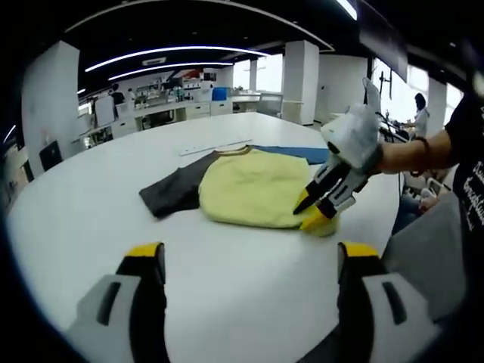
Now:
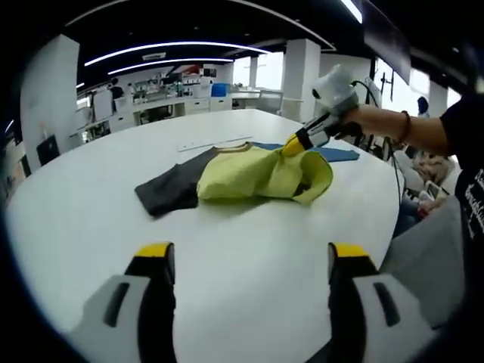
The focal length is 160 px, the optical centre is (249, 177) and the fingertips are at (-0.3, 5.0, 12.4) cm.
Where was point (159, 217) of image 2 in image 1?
[163, 218]
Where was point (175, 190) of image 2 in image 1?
[178, 192]
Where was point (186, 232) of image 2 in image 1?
[188, 232]
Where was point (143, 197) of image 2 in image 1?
[147, 200]
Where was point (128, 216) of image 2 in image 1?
[133, 218]
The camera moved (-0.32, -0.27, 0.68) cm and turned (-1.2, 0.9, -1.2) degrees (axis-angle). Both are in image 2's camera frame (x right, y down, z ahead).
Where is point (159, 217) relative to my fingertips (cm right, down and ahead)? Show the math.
Match in image 1: (163, 218)
Lens distortion: too large to triangulate
Estimated depth: about 25.0 cm
Right of the camera: about -16.1 cm
Down from the camera: about 7.2 cm
Offset = (right, down, depth) - fingertips = (-16.1, 7.2, 25.0) - (-0.3, 5.0, 12.4) = (-15.8, 2.2, 12.6) cm
Between the fingers? no
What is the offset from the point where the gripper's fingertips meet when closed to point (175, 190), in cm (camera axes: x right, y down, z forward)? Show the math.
Match in image 1: (178, 192)
Lens distortion: small
With the camera's turn undone = (178, 192) rotated by (1.2, -0.9, 1.2) degrees = (175, 187)
Disparity in y = 187 - 190 = -3 px, too small to triangulate
Estimated depth: about 29.8 cm
Right of the camera: about -14.8 cm
Down from the camera: about 2.6 cm
Offset = (right, down, depth) - fingertips = (-14.8, 2.6, 29.8) - (-0.3, 5.0, 12.4) = (-14.5, -2.4, 17.4) cm
Between the fingers? no
